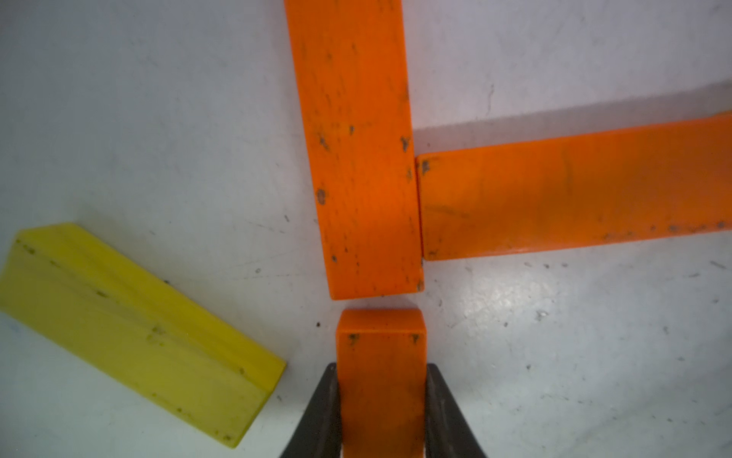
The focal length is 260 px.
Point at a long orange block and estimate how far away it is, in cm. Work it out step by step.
Position in the image: (626, 185)
Endpoints: (572, 137), (585, 245)
Span in the image = sqrt((585 - 572)**2 + (245 - 137)**2) = 109 px
Real span ~ 2.8 cm
Depth = focal length * real span / span in the image = 260 * 2.8 / 109 = 6.7 cm
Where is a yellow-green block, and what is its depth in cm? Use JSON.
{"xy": [74, 290], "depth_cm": 7.6}
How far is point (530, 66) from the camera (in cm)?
7.2
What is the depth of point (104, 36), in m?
0.07
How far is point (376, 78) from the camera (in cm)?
6.4
